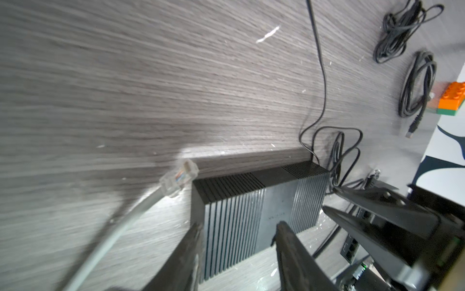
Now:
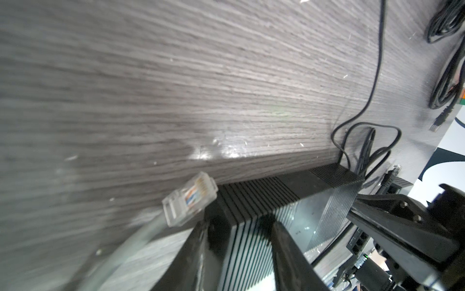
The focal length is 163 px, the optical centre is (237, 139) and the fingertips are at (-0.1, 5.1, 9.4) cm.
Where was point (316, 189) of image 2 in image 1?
[283, 180]
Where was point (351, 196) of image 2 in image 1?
[320, 187]
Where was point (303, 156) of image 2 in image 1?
[276, 155]
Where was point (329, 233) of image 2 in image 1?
[307, 223]
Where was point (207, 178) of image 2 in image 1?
[191, 162]
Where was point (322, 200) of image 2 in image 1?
[289, 189]
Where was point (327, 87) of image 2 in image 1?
[289, 100]
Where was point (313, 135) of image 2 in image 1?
[283, 138]
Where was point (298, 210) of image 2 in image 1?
[265, 197]
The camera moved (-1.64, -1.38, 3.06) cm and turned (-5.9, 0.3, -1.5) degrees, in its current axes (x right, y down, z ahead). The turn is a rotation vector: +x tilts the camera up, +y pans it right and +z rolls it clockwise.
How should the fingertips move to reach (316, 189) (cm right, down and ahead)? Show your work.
Match in image 1: (283, 180)
Lens distortion: small
Without the rotation = (283, 180) rotated by (5.9, -0.3, 1.5) degrees = (280, 164)
Parallax in x = 280 - 316 = -36 px
Pixels from centre = 280 - 237 = 43 px
Depth = (focal length · move right - pixels from centre · move ahead) / parallax = (163 · (-1.64) - 43 · 3.06) / (-36) = (-267.32 - 131.58) / (-36) = -398.9 / (-36) = 11.1 cm
Right of the camera ≈ 5.4 cm
Down from the camera ≈ 3.2 cm
From the fingertips = (right, down, depth) - fingertips = (5.4, 3.2, 11.1) - (-0.1, 5.1, 9.4) = (5.5, -1.9, 1.7) cm
Between the fingers? no
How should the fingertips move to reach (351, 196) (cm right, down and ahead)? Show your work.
Match in image 1: (320, 187)
Lens distortion: small
Without the rotation = (320, 187) rotated by (5.9, -0.3, 1.5) degrees = (316, 171)
Parallax in x = 316 - 351 = -35 px
Pixels from centre = 316 - 237 = 79 px
Depth = (focal length · move right - pixels from centre · move ahead) / parallax = (163 · (-1.64) - 79 · 3.06) / (-35) = (-267.32 - 241.74) / (-35) = -509.06 / (-35) = 14.5 cm
Right of the camera ≈ 10.1 cm
Down from the camera ≈ 4.8 cm
From the fingertips = (right, down, depth) - fingertips = (10.1, 4.8, 14.5) - (-0.1, 5.1, 9.4) = (10.2, -0.3, 5.1) cm
Between the fingers? no
